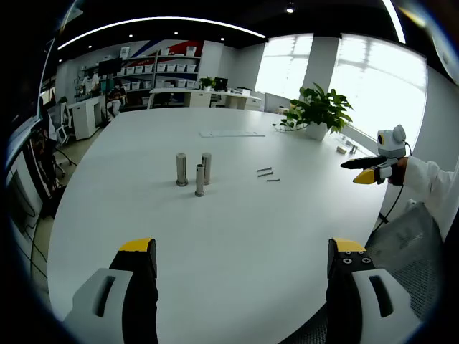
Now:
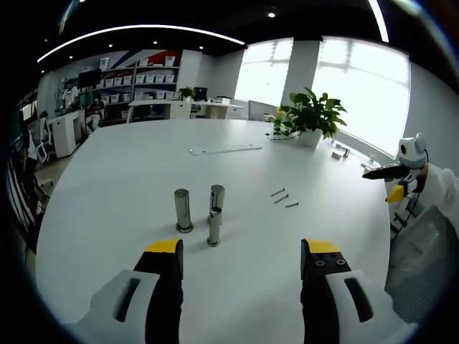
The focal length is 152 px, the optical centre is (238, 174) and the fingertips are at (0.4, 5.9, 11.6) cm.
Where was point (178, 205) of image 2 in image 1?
[178, 166]
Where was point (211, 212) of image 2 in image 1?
[197, 167]
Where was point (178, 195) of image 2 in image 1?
[177, 157]
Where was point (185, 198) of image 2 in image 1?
[182, 159]
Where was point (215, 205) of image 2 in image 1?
[203, 166]
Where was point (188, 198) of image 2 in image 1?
[185, 160]
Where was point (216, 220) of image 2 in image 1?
[200, 174]
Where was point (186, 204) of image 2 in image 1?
[183, 165]
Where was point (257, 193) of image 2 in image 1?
[247, 167]
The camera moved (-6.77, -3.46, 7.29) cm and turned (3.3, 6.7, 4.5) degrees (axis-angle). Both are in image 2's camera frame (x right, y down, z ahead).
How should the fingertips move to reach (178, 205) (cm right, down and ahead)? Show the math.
In image 1: (178, 166)
Lens distortion: too large to triangulate
Estimated depth ≈ 17.9 cm
Right of the camera ≈ -7.7 cm
Down from the camera ≈ 3.9 cm
From the fingertips = (right, down, depth) - fingertips = (-7.7, 3.9, 17.9) - (0.4, 5.9, 11.6) = (-8.1, -2.0, 6.3) cm
Would closing now pinch that exact spot? no
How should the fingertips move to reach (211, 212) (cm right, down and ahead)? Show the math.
In image 1: (197, 167)
Lens distortion: small
With the camera's turn undone = (197, 167) rotated by (-3.3, -6.7, -4.5) degrees = (177, 180)
Parallax in x = 177 - 211 = -34 px
Pixels from centre = 177 - 238 = -61 px
Depth = (focal length × move right - pixels from centre × move ahead) / parallax = (152 × (-6.77) - (-61) × 7.29) / (-34) = (-1029.04 - (-444.69)) / (-34) = -584.35 / (-34) = 17.2 cm
Right of the camera ≈ -3.2 cm
Down from the camera ≈ 4.4 cm
From the fingertips = (right, down, depth) - fingertips = (-3.2, 4.4, 17.2) - (0.4, 5.9, 11.6) = (-3.6, -1.5, 5.6) cm
Would closing now pinch that exact spot? no
